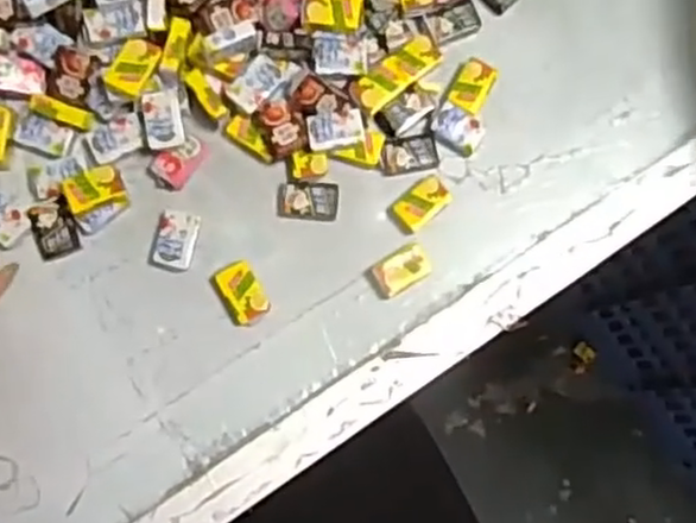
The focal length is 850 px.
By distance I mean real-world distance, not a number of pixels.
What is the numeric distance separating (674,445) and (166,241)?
87.0 centimetres

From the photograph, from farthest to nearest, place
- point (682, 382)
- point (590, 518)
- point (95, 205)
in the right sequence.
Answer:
point (590, 518), point (682, 382), point (95, 205)

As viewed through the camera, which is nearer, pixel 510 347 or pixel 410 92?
pixel 410 92

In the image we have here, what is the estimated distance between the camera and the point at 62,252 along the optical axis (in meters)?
0.40

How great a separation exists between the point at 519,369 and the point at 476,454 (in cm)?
12.3

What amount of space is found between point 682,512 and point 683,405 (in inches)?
6.81

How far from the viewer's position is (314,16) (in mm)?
404

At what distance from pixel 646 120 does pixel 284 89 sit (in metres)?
0.18

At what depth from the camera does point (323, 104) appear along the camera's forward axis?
40.7cm

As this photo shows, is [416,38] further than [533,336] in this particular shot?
No

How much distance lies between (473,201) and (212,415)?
0.16 metres

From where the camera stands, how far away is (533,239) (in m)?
0.42

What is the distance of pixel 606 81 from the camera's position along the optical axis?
1.423ft

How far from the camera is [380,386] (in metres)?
0.40

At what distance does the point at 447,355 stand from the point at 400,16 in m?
0.17

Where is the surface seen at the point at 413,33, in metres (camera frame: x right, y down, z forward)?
(0.033, -0.112, 0.422)

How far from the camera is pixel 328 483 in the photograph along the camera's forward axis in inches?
19.39

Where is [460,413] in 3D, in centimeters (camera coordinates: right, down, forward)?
(14.3, 19.3, 108.1)

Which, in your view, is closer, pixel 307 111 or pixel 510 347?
pixel 307 111

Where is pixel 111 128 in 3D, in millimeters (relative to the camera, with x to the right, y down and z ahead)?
(-112, -62, 405)

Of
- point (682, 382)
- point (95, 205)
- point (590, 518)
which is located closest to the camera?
point (95, 205)

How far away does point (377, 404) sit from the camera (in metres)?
0.40

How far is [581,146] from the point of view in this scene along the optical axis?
42.5cm
